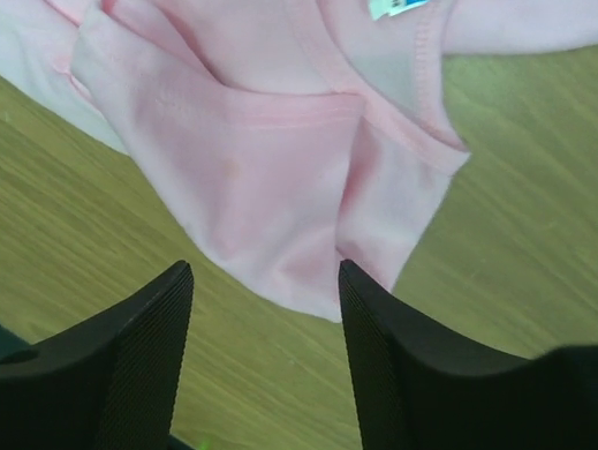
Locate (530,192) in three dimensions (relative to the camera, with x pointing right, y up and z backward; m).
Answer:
(0.122, 0.017, -0.244)

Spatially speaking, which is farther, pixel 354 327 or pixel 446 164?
pixel 446 164

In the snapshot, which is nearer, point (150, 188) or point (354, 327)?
point (354, 327)

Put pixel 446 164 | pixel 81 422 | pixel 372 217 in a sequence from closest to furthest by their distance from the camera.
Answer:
1. pixel 81 422
2. pixel 446 164
3. pixel 372 217

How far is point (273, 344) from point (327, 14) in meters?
0.202

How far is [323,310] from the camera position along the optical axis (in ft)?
0.790

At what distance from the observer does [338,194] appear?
23.9 centimetres

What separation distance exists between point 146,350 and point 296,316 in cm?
19.7

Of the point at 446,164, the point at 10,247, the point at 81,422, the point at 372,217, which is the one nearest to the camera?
the point at 81,422

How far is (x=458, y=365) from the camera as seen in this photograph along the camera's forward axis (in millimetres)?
67

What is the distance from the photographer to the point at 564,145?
232 millimetres

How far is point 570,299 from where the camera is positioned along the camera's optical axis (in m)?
0.272

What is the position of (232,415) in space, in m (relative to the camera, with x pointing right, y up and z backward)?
(-0.049, -0.140, -0.336)

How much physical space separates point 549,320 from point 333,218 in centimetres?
15.0

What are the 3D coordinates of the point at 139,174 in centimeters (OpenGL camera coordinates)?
(-9.0, 2.8, -25.4)

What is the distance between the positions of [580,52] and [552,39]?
0.020 m

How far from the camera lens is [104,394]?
0.075 metres

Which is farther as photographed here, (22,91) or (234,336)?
(234,336)

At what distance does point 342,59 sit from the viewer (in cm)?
21.8

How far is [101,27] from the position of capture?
0.540 ft

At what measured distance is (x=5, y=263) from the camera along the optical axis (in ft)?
0.948

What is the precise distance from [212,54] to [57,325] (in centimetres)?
21.8

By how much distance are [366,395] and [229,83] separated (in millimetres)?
173
